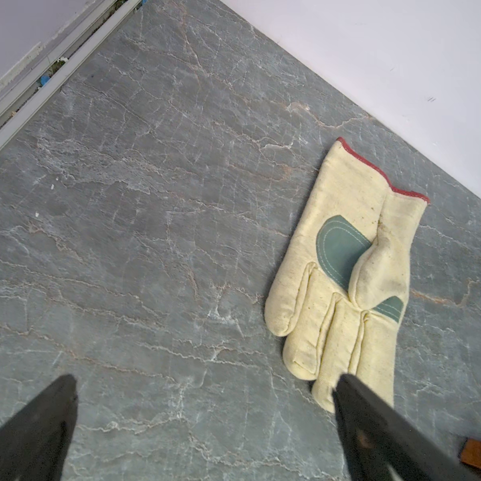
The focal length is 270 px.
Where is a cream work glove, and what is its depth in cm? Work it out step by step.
Location: (349, 269)
Edges: (319, 404), (363, 158)
Size in the image = √((363 − 319)² + (404 − 158)²) = 250 px
Real size ≈ 24.7 cm
Depth = focal length × real size / size in the image = 270 × 24.7 / 250 = 26.7 cm
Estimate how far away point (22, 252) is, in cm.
19.6
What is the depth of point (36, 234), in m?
0.202
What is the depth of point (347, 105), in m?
0.353
